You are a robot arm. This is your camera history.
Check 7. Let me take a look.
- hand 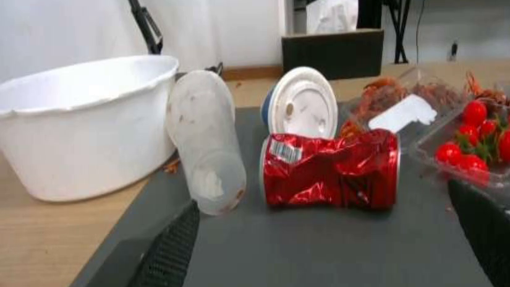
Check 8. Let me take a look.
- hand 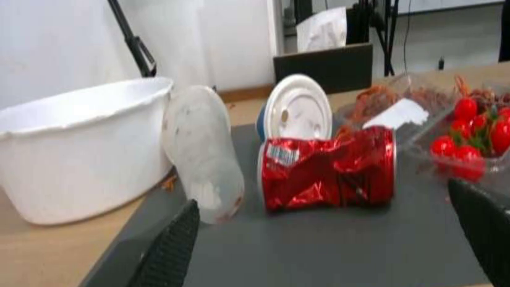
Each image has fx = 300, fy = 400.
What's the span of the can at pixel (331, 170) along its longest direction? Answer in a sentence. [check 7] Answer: The span of the can at pixel (331, 170) along its longest direction is 5.0 in.
